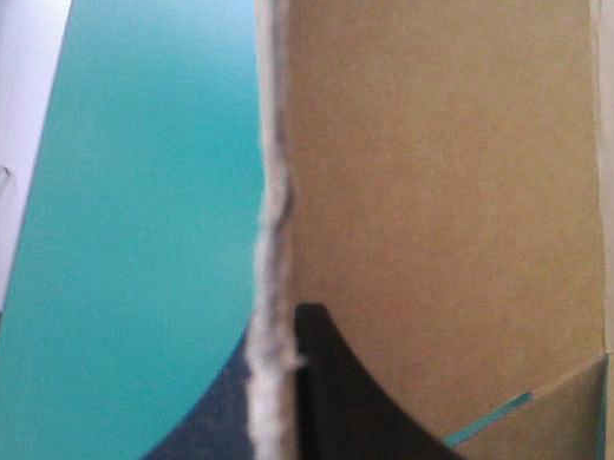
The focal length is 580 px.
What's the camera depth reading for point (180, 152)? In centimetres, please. 41.4
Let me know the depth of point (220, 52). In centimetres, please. 38.2
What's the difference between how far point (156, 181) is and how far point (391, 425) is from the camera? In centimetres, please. 35.4
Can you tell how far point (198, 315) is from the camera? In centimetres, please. 42.4
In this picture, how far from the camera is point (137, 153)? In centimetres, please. 43.7
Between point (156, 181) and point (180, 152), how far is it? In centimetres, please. 3.3
